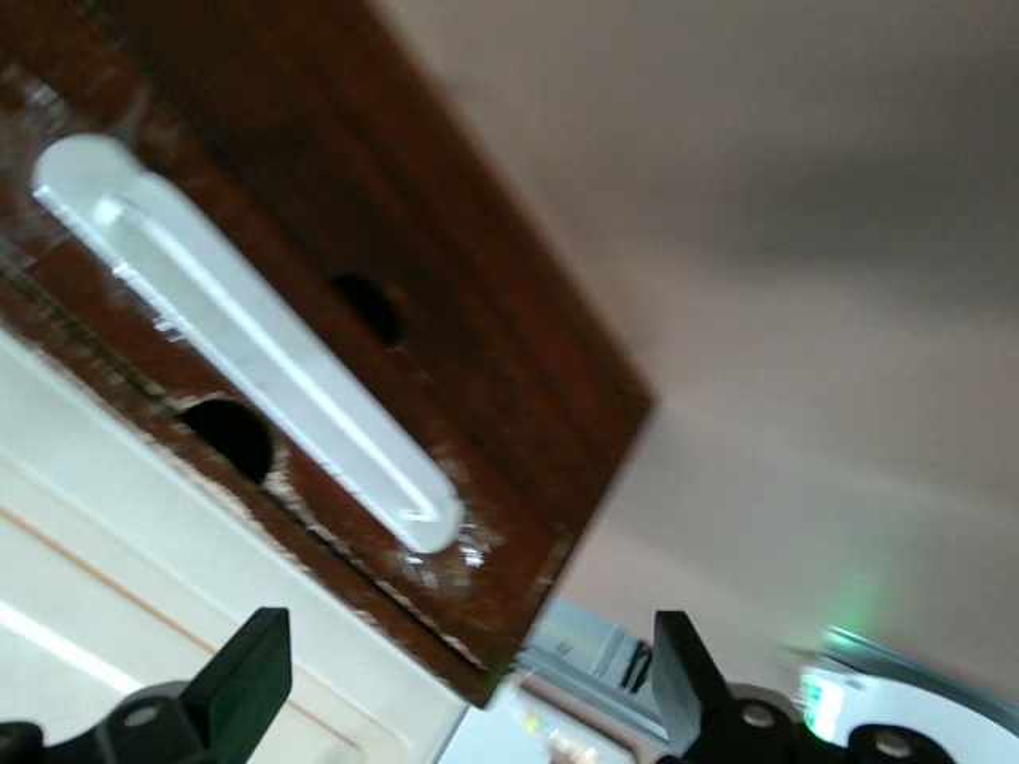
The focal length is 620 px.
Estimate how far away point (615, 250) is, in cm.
33.8
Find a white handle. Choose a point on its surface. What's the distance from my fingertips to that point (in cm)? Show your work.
Where the fingertips would meet: pixel (468, 588), depth ~ 16.3 cm
White handle: pixel (156, 242), depth ~ 21.6 cm
Ahead = object depth - fingertip depth = 21.6 - 16.3 = 5.3 cm
Right of the fingertips ~ -11.3 cm
Down from the fingertips ~ -10.4 cm
Straight-line distance = sqrt(ahead**2 + right**2 + down**2) = sqrt(5.3**2 + (-11.3)**2 + (-10.4)**2) = 16.2 cm
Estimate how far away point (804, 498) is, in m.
0.42
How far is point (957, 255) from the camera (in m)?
0.24
